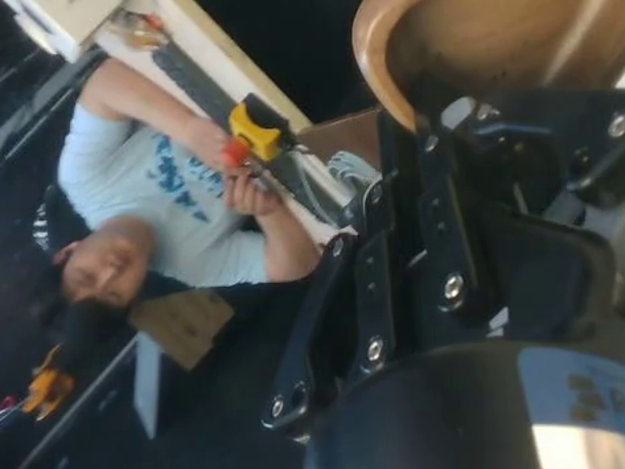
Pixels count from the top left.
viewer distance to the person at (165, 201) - 176.5 cm
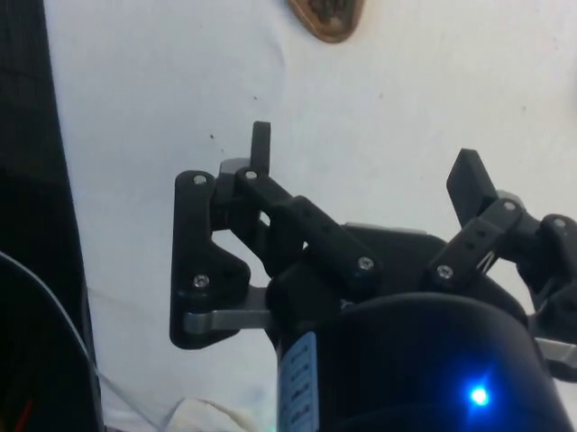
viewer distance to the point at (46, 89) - 128.1 cm
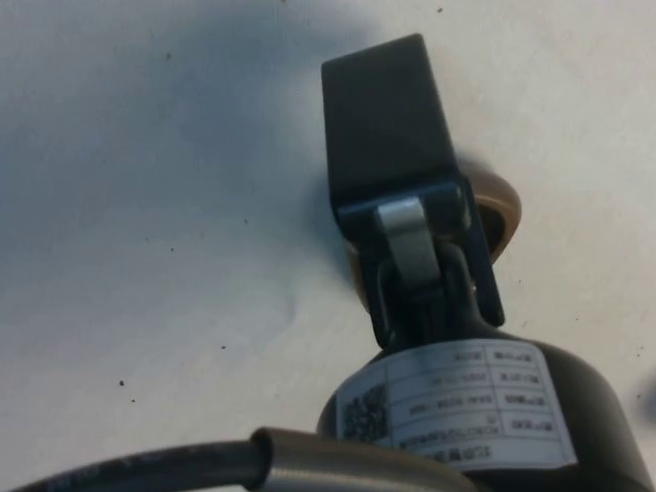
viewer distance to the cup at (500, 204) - 26.2 cm
